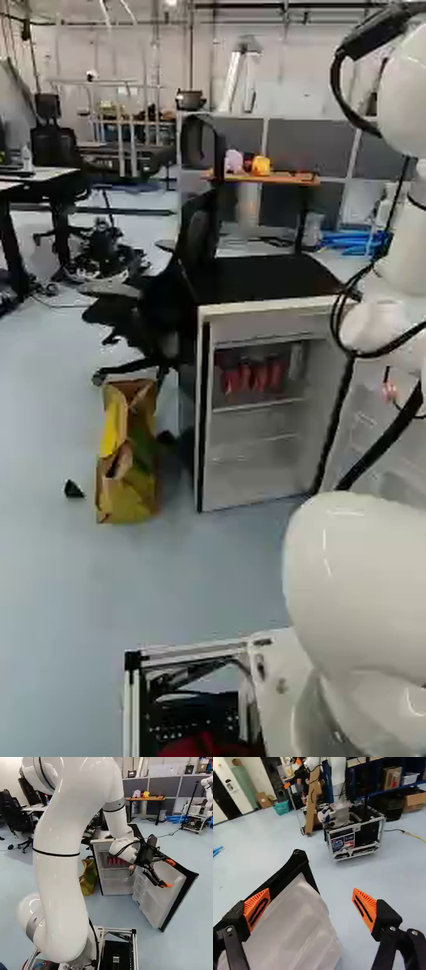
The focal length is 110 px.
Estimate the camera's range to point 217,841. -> 3.21m
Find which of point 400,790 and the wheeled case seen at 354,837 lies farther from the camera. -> point 400,790
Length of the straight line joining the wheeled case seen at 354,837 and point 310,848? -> 0.80m
